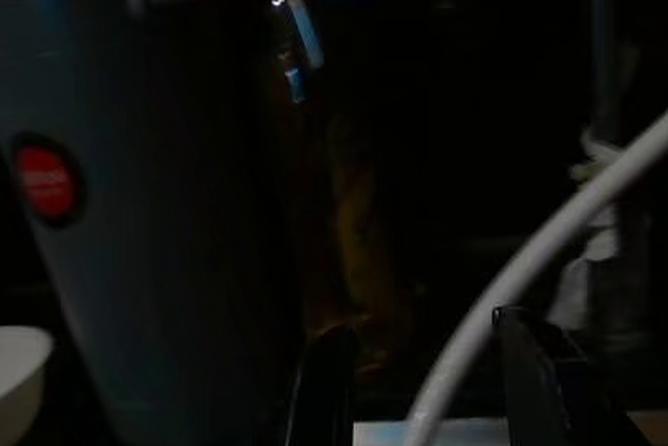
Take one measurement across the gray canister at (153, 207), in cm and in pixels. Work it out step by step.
Real size: about 12.1 cm
Edge pixels: (41, 250), (266, 165)
Apparent size = sqrt((266 - 41)^2 + (250 - 165)^2) = 241 px
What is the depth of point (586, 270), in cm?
35.1
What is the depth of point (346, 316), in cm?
38.9
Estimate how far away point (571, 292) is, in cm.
36.0
